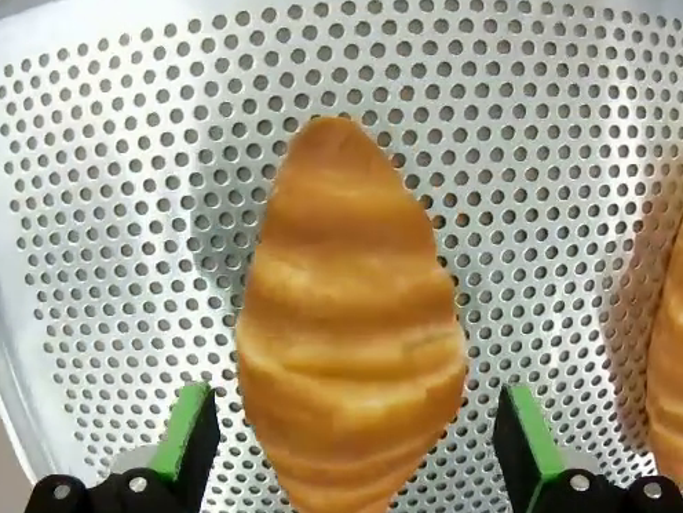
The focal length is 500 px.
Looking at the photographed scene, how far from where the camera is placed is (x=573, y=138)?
154 mm

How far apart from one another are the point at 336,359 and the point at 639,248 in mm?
124

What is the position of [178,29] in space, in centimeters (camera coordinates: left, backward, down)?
(5.2, -14.0, -7.1)

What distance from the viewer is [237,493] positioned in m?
0.191

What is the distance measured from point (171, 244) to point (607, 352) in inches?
6.64

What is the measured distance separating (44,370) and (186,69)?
0.424 ft

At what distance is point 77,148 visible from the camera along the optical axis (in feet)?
0.493

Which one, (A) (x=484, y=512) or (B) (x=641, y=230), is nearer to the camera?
(B) (x=641, y=230)

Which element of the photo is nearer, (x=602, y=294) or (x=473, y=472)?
(x=602, y=294)

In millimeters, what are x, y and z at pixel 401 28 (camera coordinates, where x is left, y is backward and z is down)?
(-18, -142, -70)

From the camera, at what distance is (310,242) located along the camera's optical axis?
0.411 feet

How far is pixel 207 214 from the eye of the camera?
15.8 centimetres

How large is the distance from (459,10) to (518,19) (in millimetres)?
20

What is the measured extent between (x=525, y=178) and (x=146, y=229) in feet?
0.417

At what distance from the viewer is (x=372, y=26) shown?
14.2cm

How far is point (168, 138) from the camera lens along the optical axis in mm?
151

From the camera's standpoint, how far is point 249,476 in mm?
187

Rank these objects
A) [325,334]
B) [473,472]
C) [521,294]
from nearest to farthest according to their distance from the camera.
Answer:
[325,334], [521,294], [473,472]

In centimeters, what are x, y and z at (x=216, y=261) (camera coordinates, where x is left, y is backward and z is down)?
(4.1, -16.2, 0.2)

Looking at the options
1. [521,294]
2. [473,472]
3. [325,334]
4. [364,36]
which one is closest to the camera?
[325,334]

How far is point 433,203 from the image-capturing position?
0.519 feet

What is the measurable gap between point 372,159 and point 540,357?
103mm
